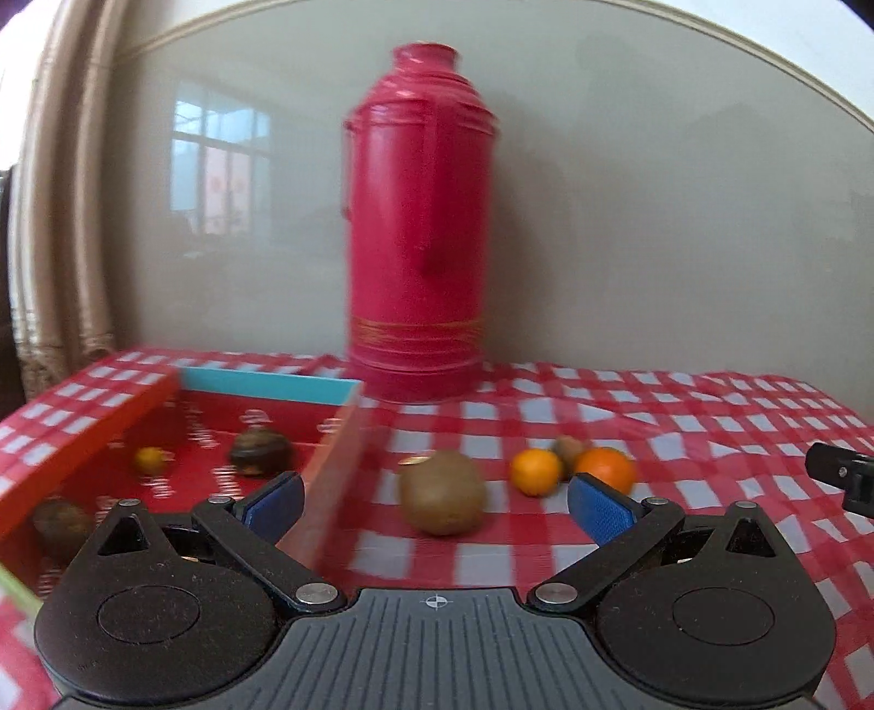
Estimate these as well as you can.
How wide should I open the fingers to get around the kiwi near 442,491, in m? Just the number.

0.05

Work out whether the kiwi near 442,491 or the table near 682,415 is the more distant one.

table

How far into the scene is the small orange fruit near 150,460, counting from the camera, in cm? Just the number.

24

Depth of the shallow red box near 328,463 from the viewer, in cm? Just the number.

21

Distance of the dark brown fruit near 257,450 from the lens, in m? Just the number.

0.25

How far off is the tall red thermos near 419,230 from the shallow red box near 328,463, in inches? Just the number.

8

